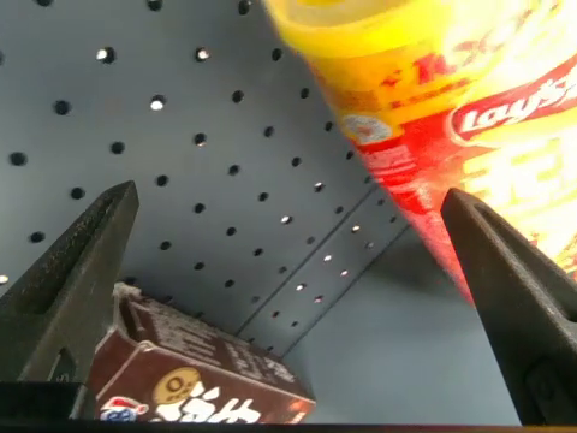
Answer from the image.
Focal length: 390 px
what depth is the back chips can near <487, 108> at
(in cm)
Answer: 10.6 centimeters
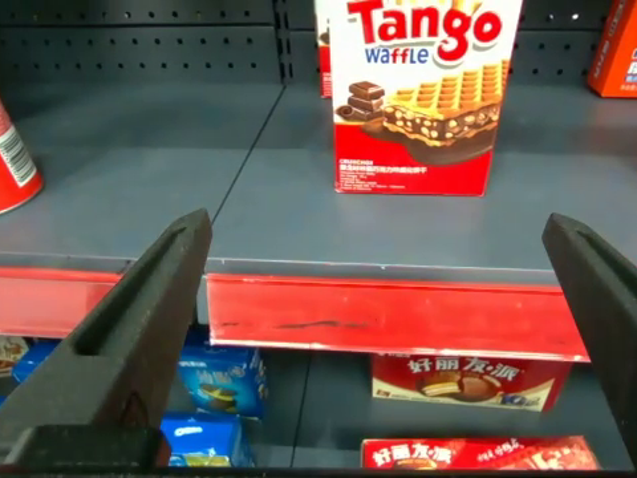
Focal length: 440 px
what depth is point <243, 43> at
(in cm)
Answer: 45.5 centimeters
